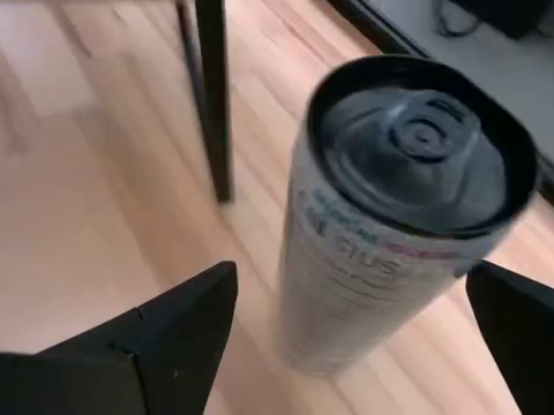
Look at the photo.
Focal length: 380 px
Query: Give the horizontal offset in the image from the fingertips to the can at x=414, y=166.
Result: 0.012 metres to the right
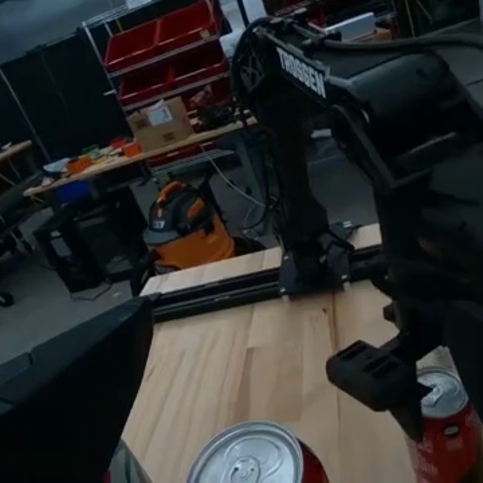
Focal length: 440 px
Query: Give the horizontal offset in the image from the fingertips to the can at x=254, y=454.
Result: 0.015 metres to the left
